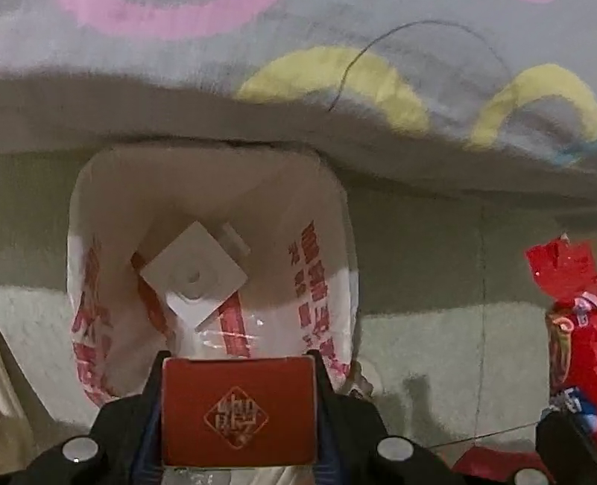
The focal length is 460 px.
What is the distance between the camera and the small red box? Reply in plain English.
Seen from the camera, the small red box lies at a depth of 91 mm.
